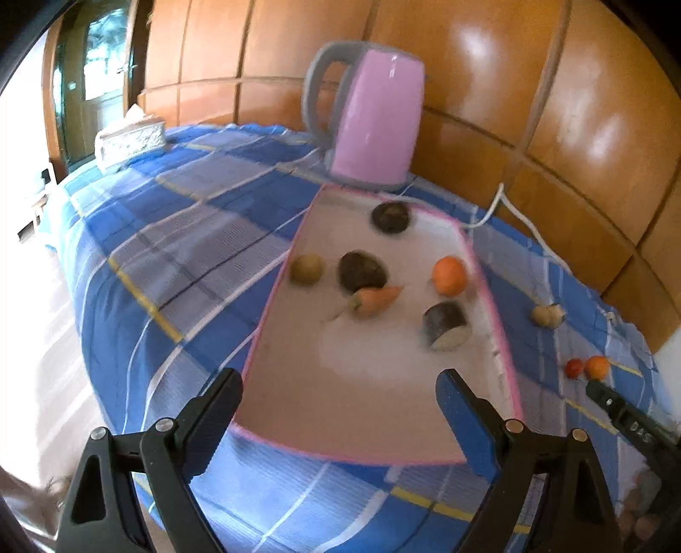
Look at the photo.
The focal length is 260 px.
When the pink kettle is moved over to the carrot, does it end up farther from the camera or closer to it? closer
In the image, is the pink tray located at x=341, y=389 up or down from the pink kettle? down
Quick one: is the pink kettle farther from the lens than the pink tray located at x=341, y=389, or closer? farther
